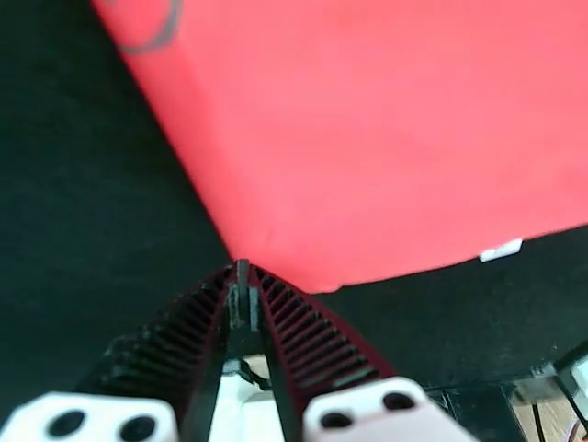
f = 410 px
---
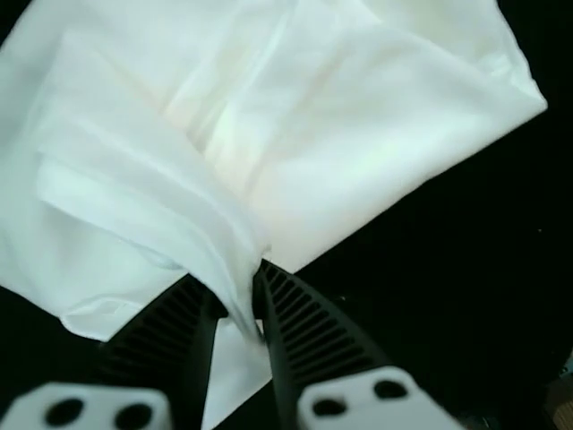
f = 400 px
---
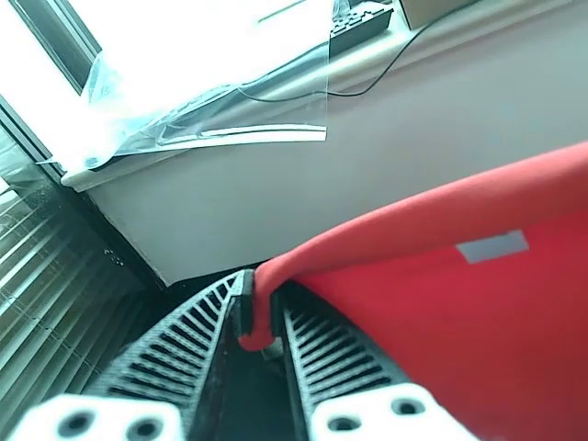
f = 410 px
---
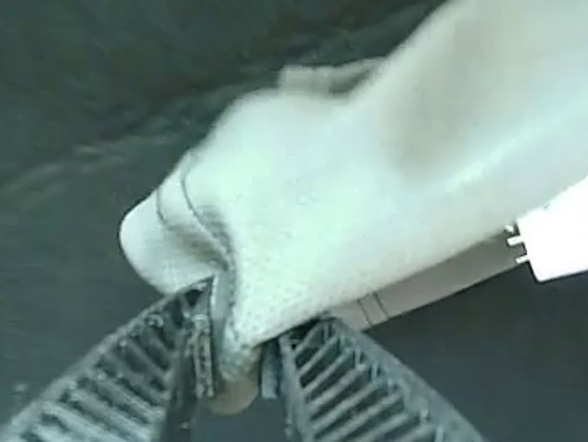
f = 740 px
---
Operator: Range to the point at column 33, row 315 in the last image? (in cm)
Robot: 34.1 centimetres
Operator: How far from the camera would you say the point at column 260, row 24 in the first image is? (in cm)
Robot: 12.3 centimetres
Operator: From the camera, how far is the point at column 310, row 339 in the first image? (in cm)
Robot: 9.7 centimetres
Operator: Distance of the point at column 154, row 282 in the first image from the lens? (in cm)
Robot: 17.9 centimetres
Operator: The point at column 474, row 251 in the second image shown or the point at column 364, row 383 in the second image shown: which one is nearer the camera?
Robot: the point at column 364, row 383 in the second image shown
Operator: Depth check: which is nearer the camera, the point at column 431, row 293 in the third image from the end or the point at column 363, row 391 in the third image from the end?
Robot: the point at column 363, row 391 in the third image from the end
